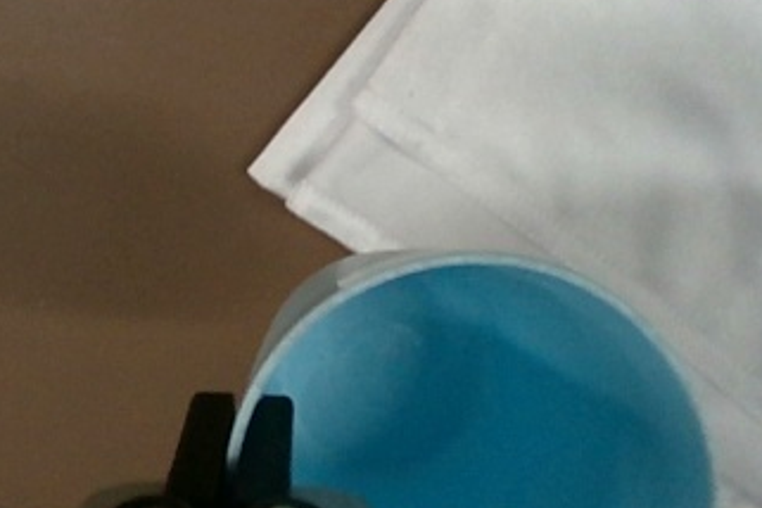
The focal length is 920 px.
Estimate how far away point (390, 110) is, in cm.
30.9
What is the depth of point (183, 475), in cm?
13.2
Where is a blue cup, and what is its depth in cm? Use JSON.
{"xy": [466, 388], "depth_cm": 21.2}
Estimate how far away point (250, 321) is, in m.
0.327
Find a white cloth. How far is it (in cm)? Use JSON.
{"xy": [713, 58], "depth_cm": 30.7}
